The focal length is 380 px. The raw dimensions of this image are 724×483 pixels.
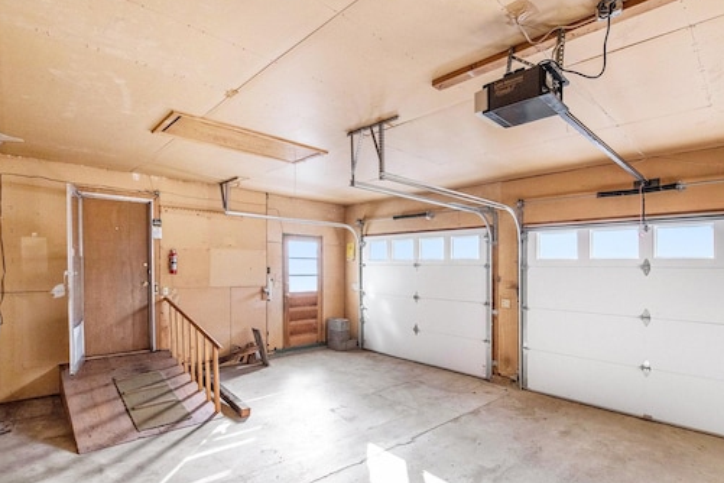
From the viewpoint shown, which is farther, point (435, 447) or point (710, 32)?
point (435, 447)

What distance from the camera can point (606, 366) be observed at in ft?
13.6

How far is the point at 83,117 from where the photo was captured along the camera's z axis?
3.54 m

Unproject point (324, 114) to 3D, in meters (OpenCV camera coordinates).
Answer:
(-0.29, -1.01, 3.22)

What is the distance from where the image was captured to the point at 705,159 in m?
3.60

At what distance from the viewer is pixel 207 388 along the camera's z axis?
14.6 feet

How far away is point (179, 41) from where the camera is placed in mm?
2280

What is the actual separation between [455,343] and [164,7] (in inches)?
206

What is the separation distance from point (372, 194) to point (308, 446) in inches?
171

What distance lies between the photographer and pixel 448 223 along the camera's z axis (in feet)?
19.7

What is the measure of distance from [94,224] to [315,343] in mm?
3983

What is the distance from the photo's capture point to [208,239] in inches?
246

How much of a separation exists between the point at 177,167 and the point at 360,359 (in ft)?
13.3

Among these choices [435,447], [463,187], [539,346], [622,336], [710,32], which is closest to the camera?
[710,32]

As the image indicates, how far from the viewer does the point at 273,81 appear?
270 cm

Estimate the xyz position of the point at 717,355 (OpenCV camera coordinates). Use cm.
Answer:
(348, 111, 341)

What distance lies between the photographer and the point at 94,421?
3.77m

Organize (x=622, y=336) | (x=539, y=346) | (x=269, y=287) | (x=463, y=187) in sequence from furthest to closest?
1. (x=269, y=287)
2. (x=463, y=187)
3. (x=539, y=346)
4. (x=622, y=336)

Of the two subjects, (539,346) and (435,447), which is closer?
(435,447)

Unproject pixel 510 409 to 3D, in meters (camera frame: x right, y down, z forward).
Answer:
(1.71, 1.93, 4.15)

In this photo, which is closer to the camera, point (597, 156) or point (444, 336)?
point (597, 156)

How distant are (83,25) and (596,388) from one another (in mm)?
5445

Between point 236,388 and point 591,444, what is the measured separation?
420 centimetres
